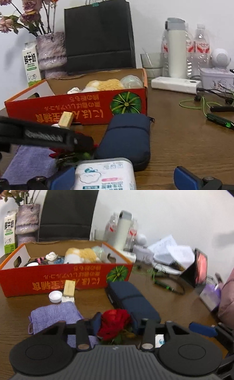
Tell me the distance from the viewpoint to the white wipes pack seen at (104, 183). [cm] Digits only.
14.2

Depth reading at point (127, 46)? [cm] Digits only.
61.6

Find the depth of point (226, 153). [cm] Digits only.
21.8

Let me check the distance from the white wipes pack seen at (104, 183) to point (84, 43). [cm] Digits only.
58.7

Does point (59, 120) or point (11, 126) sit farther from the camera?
point (59, 120)

